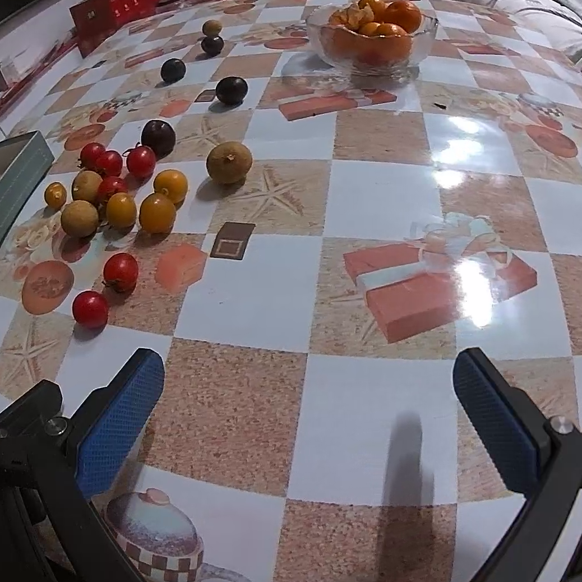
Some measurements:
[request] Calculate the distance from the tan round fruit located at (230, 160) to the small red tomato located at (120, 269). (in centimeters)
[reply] 8.7cm
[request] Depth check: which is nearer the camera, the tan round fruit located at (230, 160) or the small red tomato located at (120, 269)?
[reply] The small red tomato
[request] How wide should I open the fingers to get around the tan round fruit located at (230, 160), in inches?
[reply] 1.1in
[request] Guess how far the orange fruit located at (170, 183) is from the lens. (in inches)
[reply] 7.6in
